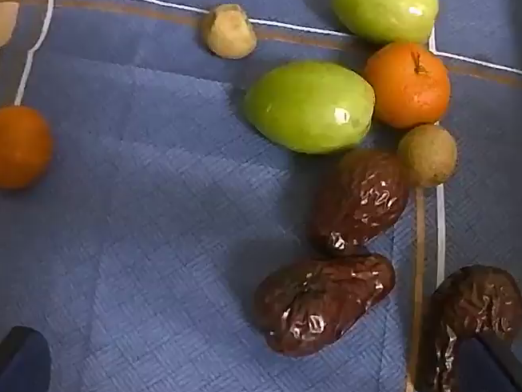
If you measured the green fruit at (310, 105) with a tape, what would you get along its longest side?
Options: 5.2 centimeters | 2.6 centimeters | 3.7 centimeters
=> 5.2 centimeters
